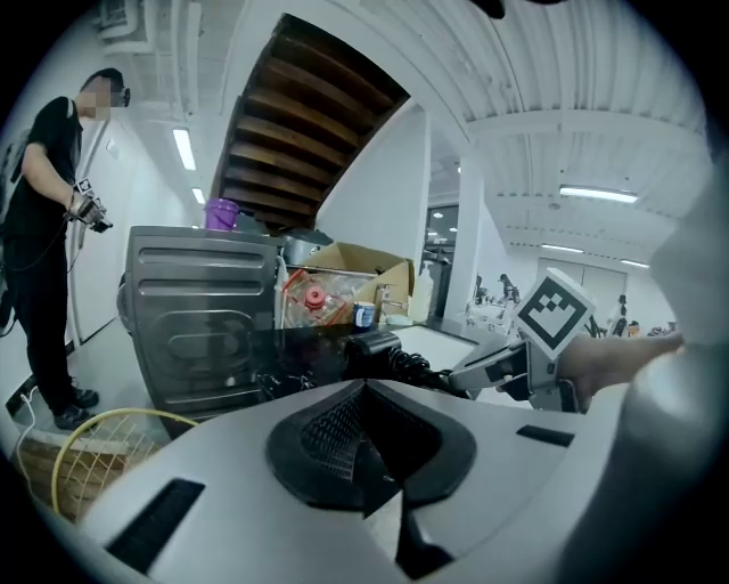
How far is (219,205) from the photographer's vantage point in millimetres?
590

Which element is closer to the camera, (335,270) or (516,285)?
(335,270)

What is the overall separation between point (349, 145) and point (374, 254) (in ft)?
4.78

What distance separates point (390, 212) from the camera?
1.41 metres

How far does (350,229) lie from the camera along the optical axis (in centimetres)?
180.4

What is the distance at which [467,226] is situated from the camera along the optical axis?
166.9 cm

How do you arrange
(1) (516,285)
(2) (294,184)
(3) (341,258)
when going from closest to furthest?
1. (3) (341,258)
2. (2) (294,184)
3. (1) (516,285)

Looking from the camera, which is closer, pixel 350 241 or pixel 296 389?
pixel 296 389

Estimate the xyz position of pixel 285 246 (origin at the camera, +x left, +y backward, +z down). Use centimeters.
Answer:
(76.6, -157.3, -45.3)

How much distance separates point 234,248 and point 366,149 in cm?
183.8

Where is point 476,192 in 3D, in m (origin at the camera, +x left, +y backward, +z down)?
(-1.265, -1.560, -1.131)

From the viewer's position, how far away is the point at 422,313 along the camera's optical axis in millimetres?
844

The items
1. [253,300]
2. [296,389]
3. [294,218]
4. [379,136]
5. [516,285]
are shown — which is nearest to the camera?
[296,389]

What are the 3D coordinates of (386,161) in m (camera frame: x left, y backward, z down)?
(-0.225, -1.424, -1.278)

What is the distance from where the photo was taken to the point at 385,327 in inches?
26.72

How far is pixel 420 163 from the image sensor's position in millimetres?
1180

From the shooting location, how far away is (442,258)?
1638mm

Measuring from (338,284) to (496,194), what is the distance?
3.36 m

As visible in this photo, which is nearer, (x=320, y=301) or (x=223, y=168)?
(x=320, y=301)

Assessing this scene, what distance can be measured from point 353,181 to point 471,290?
5.848 feet

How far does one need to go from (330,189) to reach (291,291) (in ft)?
6.02

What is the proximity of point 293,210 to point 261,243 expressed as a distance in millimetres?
1918

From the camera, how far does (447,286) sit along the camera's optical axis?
1941 mm
